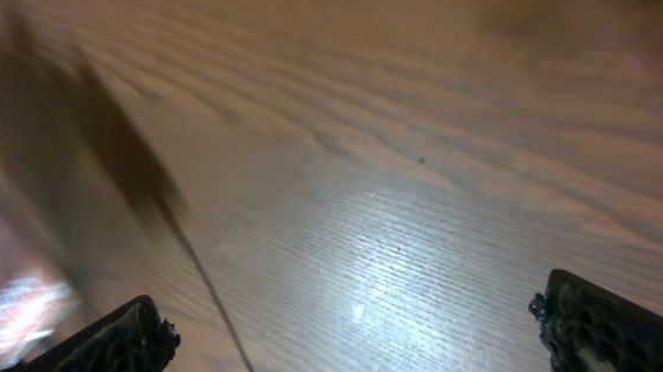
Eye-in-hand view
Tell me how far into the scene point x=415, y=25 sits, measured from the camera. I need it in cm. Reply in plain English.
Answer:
Looking through the camera, point x=415, y=25 is about 21.7 cm away.
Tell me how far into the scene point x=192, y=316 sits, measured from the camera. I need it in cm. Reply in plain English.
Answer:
Looking through the camera, point x=192, y=316 is about 34.3 cm away.
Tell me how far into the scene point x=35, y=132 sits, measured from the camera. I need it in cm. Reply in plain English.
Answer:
Looking through the camera, point x=35, y=132 is about 39.2 cm away.
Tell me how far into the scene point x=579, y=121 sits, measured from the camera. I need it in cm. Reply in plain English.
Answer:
Looking through the camera, point x=579, y=121 is about 19.2 cm away.
